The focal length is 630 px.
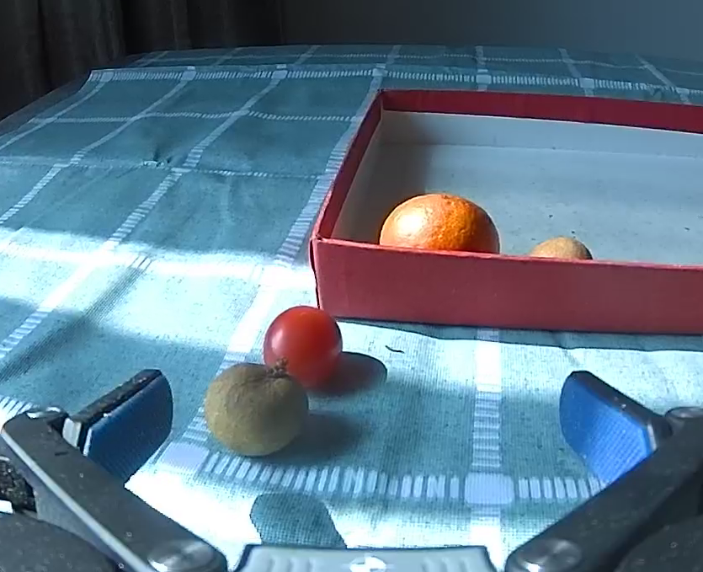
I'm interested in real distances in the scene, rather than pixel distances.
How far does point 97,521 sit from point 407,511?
0.105 metres

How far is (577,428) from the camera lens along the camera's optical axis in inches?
4.96

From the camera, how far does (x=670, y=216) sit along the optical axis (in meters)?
0.292

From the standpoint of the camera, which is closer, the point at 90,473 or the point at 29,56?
the point at 90,473

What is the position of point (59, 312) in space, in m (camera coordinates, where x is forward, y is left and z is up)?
(0.241, 0.121, -0.013)

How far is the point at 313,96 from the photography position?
479mm

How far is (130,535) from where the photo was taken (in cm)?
6.9

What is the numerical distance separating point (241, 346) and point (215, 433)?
55mm

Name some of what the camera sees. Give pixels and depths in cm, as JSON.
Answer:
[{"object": "counter", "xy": [47, 229], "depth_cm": 30.6}, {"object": "longan", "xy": [255, 408], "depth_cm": 17.2}]

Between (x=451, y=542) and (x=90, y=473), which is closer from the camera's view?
(x=90, y=473)

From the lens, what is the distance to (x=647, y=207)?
29.9 centimetres

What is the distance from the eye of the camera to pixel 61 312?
0.241 m

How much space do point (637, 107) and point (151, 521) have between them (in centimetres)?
36.9

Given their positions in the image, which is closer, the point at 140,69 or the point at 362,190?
the point at 362,190

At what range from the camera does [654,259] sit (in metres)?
0.260

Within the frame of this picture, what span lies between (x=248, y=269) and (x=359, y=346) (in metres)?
0.071

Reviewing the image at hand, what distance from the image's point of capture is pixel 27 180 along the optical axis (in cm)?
36.4

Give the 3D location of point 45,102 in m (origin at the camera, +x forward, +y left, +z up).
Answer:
(0.526, 0.292, 0.167)
